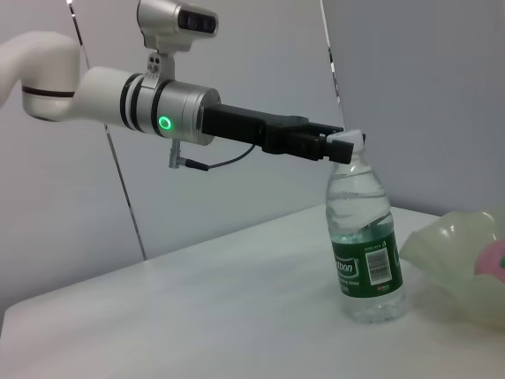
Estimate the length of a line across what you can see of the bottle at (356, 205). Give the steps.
Physical span ~ 17.7 cm
Opposite edges: (343, 132), (379, 321)
Span in pixels = sqrt((379 - 343)**2 + (321 - 132)**2) = 192 px
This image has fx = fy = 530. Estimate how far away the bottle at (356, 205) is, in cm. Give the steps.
Distance = focal length * physical span / span in pixels = 530 * 17.7 / 192 = 48.9 cm
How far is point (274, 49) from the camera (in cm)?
90.6
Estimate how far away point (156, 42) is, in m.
0.499
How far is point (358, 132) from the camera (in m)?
0.465
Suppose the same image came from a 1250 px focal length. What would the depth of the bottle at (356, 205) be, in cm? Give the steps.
Distance = focal length * physical span / span in pixels = 1250 * 17.7 / 192 = 115.2 cm
